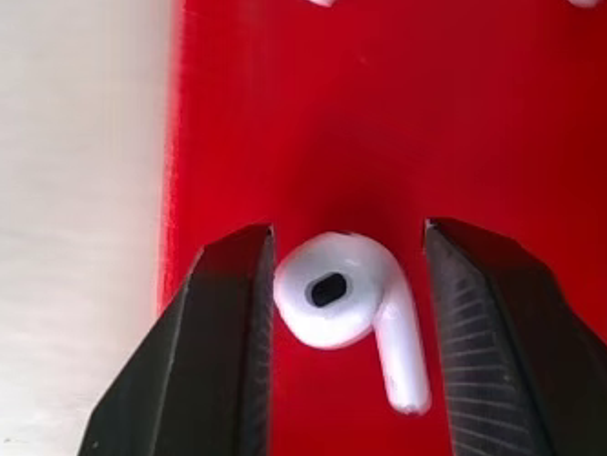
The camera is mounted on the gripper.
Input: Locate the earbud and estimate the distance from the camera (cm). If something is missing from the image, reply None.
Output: <350, 305>, 10.2 centimetres
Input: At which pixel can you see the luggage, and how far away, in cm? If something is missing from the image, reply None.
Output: None
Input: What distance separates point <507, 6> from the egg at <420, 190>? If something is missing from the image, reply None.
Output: None
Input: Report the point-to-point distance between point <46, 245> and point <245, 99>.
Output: Approximately 3.8 centimetres.
